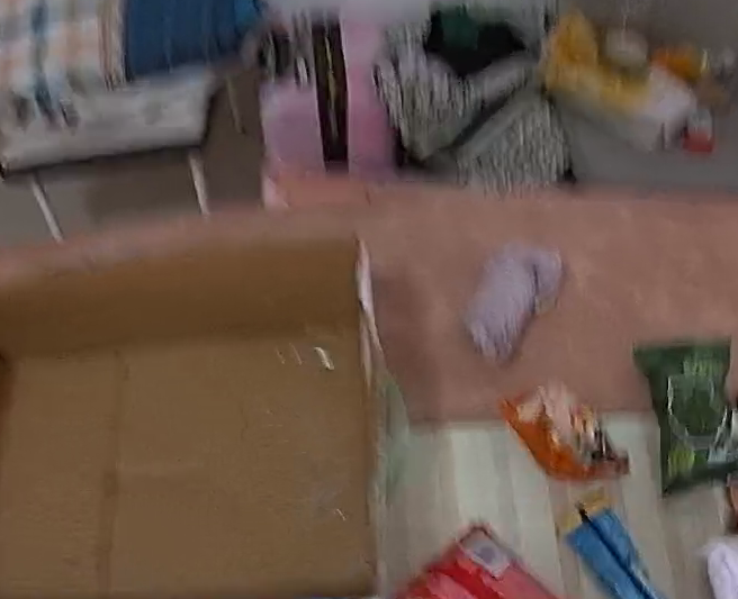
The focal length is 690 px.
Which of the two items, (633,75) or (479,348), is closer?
(479,348)

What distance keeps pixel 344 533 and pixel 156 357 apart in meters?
0.211

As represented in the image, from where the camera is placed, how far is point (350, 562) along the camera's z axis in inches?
17.57

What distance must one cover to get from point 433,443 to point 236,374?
16.1 cm

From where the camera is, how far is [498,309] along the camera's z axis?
1.726ft

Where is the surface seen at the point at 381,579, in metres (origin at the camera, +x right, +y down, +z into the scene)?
(0.007, 0.181, 0.423)

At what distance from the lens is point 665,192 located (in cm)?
105.3

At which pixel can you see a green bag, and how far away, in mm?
[691,416], 479 mm

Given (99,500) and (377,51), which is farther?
(377,51)

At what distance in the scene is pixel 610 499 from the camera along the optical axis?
47.3 cm

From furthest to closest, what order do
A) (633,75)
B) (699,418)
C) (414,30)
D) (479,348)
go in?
(414,30), (633,75), (479,348), (699,418)

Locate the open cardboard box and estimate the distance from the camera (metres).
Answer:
[151,433], 0.506 metres

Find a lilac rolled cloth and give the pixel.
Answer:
(511, 298)

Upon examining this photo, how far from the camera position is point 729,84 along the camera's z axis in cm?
121.2

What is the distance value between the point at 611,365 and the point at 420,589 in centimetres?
24.4

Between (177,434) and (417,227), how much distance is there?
277mm

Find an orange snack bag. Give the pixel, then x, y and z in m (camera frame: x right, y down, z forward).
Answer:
[561, 433], at (0.134, 0.090, 0.461)

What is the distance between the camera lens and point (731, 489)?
1.558ft

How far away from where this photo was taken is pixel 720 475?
1.500 feet

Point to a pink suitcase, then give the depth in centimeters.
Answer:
[325,96], 109.8 centimeters

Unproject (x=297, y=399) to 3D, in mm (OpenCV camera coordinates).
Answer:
(-54, 75, 517)

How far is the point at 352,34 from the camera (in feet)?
3.922
